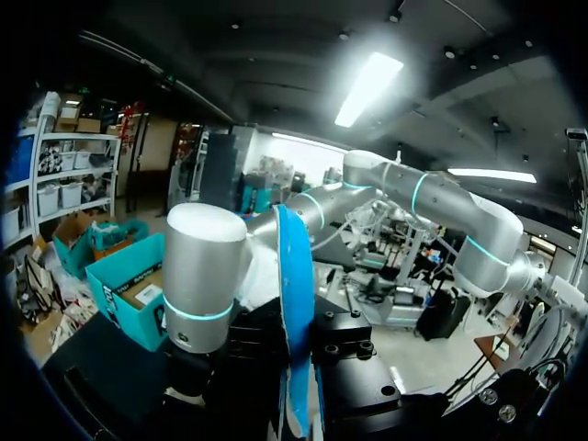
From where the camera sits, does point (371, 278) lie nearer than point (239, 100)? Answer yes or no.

yes

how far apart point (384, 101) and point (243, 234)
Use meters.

3.26 m

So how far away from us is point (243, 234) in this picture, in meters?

0.19 m

